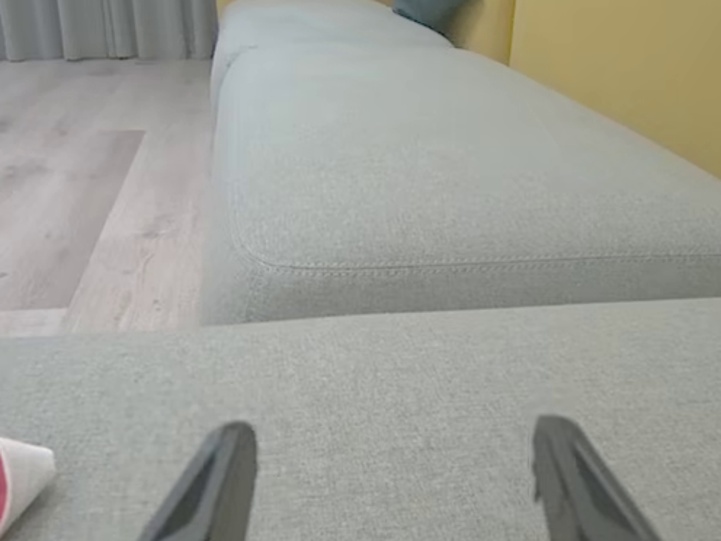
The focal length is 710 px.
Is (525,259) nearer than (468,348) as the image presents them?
No

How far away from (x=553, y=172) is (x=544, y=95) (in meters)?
0.477

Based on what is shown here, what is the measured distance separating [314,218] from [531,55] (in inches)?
39.96

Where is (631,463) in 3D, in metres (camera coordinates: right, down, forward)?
(0.108, 0.076, 0.271)

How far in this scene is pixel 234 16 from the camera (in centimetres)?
216.8

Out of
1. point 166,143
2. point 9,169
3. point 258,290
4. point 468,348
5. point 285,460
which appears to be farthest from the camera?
point 166,143

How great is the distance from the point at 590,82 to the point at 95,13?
294.7 centimetres

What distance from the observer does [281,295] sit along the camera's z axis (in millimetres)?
574

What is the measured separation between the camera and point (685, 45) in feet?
3.110

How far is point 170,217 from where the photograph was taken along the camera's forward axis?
1.646 meters

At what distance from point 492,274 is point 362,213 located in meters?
0.124

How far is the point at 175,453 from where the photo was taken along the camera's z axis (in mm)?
286

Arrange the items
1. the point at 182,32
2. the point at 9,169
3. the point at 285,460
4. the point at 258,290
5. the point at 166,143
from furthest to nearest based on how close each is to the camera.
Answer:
1. the point at 182,32
2. the point at 166,143
3. the point at 9,169
4. the point at 258,290
5. the point at 285,460

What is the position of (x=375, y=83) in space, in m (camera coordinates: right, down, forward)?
(0.023, -0.263, 1.065)

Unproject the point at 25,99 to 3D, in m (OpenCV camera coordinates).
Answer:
(-1.215, -0.612, 2.730)

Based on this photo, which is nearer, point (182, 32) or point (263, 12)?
point (263, 12)

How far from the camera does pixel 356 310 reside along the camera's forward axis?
0.570 m

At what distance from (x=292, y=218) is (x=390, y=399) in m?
0.331

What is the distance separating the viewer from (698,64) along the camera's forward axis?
912 mm

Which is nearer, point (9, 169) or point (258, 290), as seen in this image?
point (258, 290)

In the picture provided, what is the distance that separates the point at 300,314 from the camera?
22.51 inches

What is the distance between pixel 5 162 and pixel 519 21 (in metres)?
1.385

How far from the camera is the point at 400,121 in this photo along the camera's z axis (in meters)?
0.867
